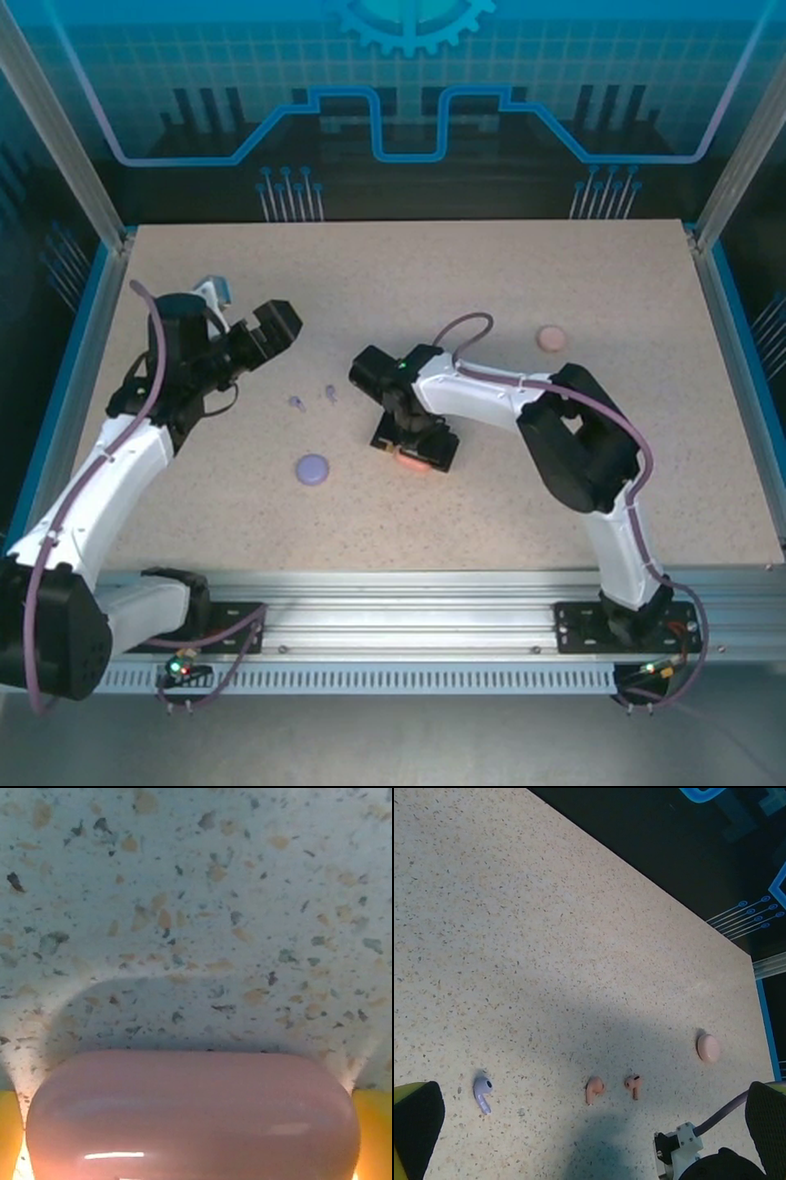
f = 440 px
[request] Are the gripper fingertips closer than 0.8 centimetres to the coral charging case at pixel x=192, y=1130? (Y/N)
[reply] N
